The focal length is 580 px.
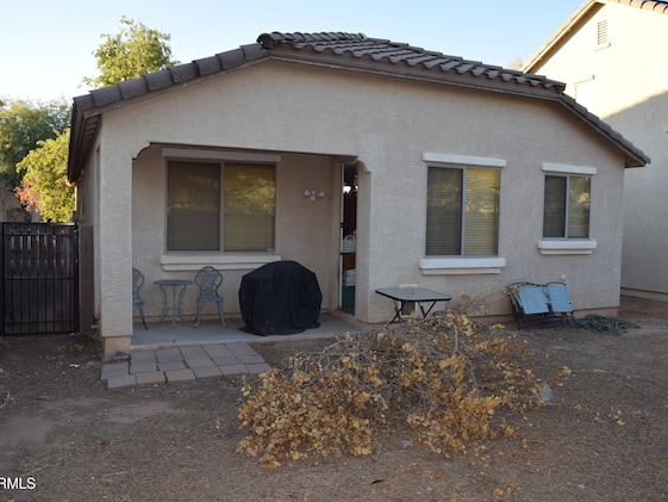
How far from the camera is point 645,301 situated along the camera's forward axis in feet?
44.2

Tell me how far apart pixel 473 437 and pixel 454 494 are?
3.05 ft

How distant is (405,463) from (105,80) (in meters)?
22.0

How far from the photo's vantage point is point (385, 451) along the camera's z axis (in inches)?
177

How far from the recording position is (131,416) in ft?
17.0

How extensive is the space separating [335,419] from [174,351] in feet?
11.0

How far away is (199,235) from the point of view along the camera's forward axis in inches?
359

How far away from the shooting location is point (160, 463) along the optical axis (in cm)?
422

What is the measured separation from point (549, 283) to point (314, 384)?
6.58m

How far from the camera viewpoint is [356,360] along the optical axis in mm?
5116

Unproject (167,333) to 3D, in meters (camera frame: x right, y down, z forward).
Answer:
(-2.30, 1.13, 8.05)

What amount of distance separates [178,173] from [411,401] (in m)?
5.43

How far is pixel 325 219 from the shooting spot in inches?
391

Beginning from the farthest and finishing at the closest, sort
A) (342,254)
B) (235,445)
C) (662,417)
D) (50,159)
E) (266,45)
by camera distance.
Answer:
(50,159) > (342,254) > (266,45) > (662,417) > (235,445)

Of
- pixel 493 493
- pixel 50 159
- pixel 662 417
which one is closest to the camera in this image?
pixel 493 493

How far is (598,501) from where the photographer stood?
12.4 feet

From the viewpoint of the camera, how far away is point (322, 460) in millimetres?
4286

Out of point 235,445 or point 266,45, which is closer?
point 235,445

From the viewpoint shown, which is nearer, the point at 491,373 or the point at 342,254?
the point at 491,373

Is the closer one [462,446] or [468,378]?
[462,446]

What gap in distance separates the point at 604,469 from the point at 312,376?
7.59 ft

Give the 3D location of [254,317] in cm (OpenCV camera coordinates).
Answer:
(-111, 93, 815)

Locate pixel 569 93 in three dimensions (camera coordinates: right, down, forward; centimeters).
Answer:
(649, -433, 1612)
